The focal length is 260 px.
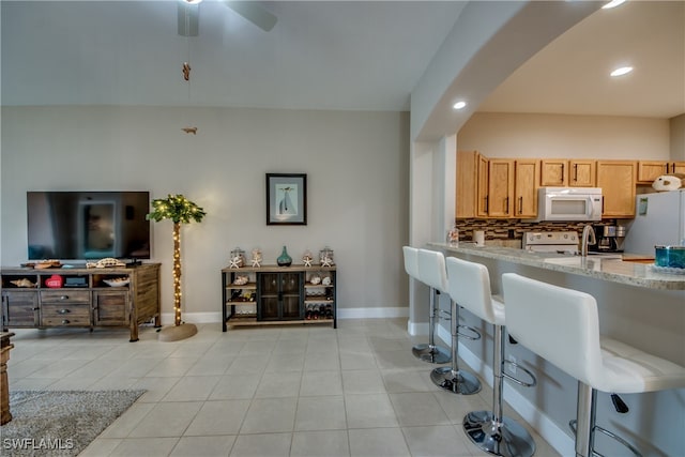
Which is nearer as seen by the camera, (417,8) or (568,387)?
(568,387)

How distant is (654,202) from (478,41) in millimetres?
3575

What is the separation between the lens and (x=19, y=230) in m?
3.32

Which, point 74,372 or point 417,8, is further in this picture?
point 74,372

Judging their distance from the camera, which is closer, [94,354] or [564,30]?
[564,30]

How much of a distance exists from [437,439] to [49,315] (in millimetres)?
3958

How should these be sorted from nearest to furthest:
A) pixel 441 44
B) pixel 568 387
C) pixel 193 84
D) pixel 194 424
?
pixel 568 387, pixel 194 424, pixel 441 44, pixel 193 84

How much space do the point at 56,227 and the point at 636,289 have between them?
202 inches

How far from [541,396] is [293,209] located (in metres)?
2.94

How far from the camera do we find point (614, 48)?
7.45 ft

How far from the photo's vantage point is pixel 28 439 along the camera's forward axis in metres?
1.59

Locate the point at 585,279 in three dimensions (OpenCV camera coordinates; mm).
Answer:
(1272, 268, 1384)

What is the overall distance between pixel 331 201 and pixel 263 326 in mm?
1813

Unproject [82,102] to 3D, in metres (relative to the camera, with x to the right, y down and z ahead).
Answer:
(-3.21, -1.56, 3.28)

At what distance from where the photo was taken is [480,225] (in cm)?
374

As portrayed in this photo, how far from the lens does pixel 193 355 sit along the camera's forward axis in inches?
103

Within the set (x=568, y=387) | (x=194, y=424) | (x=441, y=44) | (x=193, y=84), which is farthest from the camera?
(x=193, y=84)

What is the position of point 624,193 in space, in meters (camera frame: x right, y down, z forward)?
(3.77, -0.47, 3.54)

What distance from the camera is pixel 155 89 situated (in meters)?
3.03

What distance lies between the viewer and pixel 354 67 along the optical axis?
262 cm

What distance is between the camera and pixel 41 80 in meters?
2.81

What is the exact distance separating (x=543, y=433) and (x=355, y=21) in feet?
10.0

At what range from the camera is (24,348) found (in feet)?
9.08
